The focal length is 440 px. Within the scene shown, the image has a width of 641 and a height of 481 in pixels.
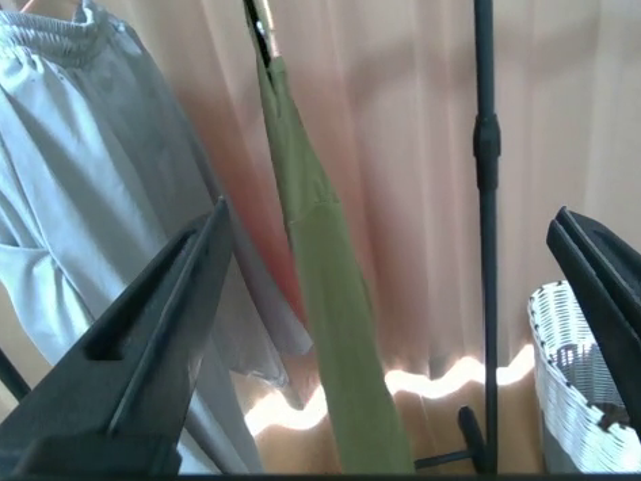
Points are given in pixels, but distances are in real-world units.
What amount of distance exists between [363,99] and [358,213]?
0.229 m

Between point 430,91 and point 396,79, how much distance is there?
0.075 m

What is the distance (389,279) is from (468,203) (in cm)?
24.4

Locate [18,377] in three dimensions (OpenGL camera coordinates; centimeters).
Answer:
(-48.5, -22.1, -75.0)

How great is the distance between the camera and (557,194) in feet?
3.072

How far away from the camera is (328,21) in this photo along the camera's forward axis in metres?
0.690

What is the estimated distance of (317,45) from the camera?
0.714m

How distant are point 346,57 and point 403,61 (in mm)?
97

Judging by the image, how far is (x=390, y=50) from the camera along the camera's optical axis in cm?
71.8

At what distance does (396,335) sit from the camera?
110.1 centimetres

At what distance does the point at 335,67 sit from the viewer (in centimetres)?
73.3

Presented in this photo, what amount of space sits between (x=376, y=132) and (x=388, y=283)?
36.5cm

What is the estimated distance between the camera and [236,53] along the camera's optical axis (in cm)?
72.2

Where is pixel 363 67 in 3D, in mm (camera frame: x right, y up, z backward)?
(74, 291, -733)

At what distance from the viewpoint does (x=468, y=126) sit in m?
0.821

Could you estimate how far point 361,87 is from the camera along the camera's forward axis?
0.753 metres

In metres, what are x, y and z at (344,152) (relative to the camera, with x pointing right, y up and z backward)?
(0.048, 0.164, -0.816)
